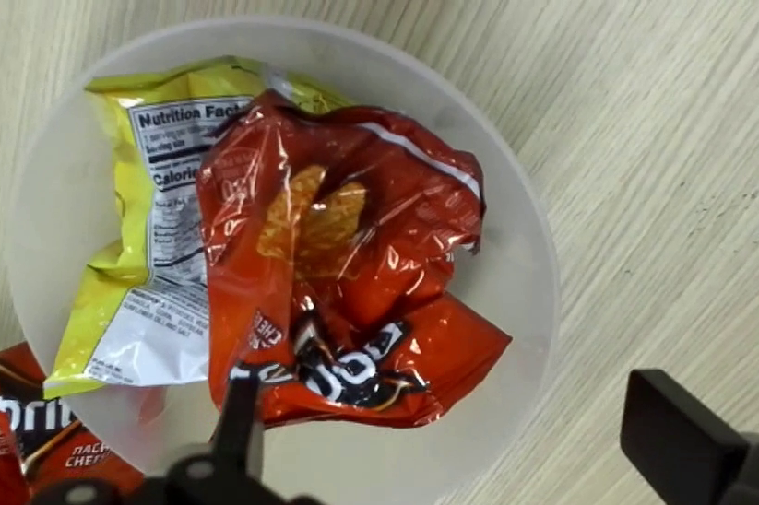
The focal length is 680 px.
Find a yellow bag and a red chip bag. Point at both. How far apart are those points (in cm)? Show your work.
Yellow bag: pixel (136, 333), depth ≈ 26.8 cm
Red chip bag: pixel (341, 196), depth ≈ 22.3 cm
Gap in the image plane ≈ 9.1 cm
Depth gap = 26.8 - 22.3 = 4.5 cm
Distance = √(gap in the image plane² + depth gap²) = √(9.1² + 4.5²) = 10.2 cm
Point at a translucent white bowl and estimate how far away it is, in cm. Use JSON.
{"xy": [378, 471], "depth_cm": 32.1}
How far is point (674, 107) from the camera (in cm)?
26.5
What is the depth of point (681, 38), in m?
0.254
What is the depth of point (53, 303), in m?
0.275
